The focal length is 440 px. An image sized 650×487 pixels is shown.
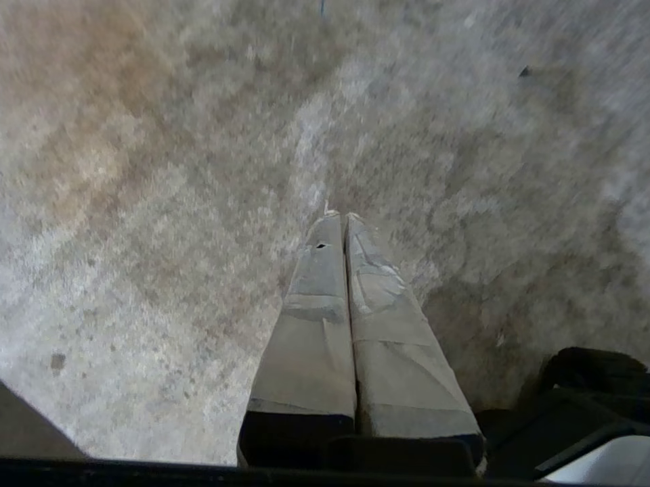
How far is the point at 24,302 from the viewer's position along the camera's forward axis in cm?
52.3

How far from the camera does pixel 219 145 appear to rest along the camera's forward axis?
516mm

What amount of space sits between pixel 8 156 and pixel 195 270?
10.38 inches

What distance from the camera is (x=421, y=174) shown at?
531 mm

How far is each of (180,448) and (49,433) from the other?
0.563 feet

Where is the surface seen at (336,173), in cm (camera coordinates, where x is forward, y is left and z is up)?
(52.6, -1.2, 8.3)

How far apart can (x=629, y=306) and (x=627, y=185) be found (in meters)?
0.15

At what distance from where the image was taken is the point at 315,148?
1.713 ft

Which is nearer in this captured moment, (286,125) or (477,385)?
(286,125)

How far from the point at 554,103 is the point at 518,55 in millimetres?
70

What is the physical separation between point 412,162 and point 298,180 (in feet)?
0.45

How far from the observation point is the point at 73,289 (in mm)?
524

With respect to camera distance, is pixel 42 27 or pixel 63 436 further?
pixel 63 436

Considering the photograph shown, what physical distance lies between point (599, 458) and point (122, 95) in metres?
0.57

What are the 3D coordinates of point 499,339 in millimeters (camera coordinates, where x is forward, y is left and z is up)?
(555, -216, -120)

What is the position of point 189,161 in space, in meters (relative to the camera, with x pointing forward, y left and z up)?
(0.516, 0.163, 0.098)

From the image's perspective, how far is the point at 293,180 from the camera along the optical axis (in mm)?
524

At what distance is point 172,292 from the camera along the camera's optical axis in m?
0.53

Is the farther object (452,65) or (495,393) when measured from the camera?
(495,393)

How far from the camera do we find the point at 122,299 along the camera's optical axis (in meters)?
0.53

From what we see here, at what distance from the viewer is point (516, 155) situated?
53.4 cm
